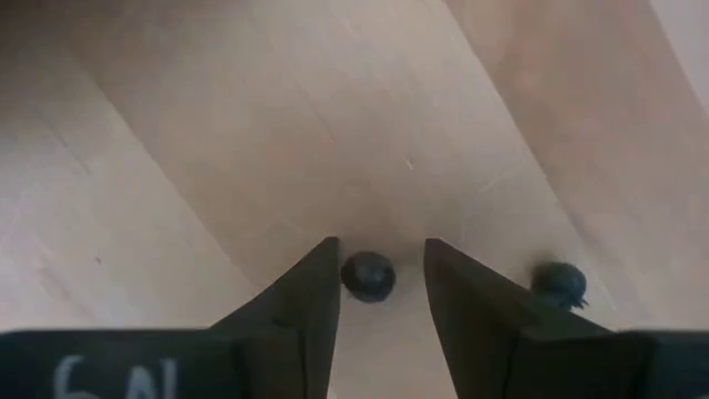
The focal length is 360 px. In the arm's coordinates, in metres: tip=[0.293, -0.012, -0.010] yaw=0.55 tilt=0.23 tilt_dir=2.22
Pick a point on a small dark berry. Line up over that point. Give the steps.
Small dark berry: pixel (366, 275)
Where the gripper would land: (389, 261)
Gap right in the image ≈ -0.007 m
Gap up in the image ≈ -0.003 m
Image right, in the arm's axes = (cos(yaw), sin(yaw)) = (cos(0.55), sin(0.55)) = (0.853, 0.523)
Image up, in the arm's axes = (-sin(yaw), cos(yaw)) = (-0.523, 0.853)
Move = gap right × image right + gap up × image up = -0.007 × (0.853, 0.523) + (-0.003) × (-0.523, 0.853) = (-0.004, -0.006) m
New position = tip + move = (0.293, -0.012) + (-0.004, -0.006) = (0.289, -0.018) m
Distance to move = √((-0.004)² + (-0.006)²) = 0.007 m
Lined up already (within 0.02 m)? 0.007 < 0.02, so yes
